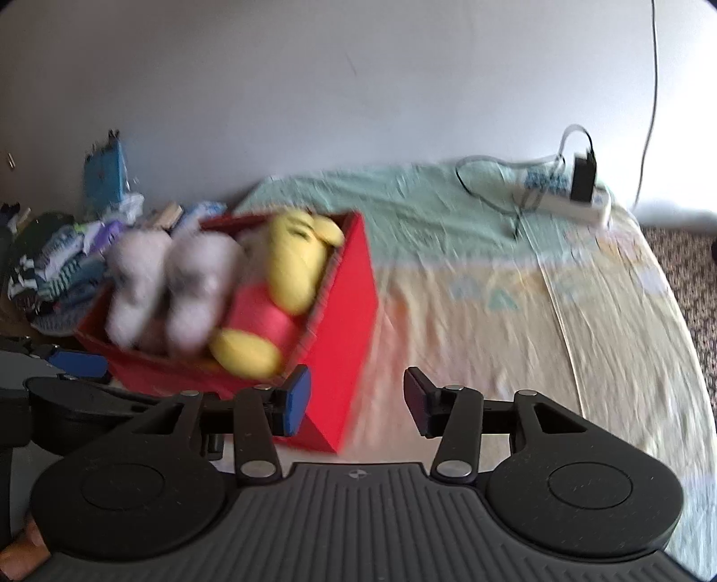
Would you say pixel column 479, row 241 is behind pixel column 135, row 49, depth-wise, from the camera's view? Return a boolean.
False
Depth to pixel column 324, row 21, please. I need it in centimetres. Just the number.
46.6
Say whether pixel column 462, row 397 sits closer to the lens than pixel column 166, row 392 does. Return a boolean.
True
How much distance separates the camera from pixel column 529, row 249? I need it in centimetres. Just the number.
41.2
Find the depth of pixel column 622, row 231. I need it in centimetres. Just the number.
39.8
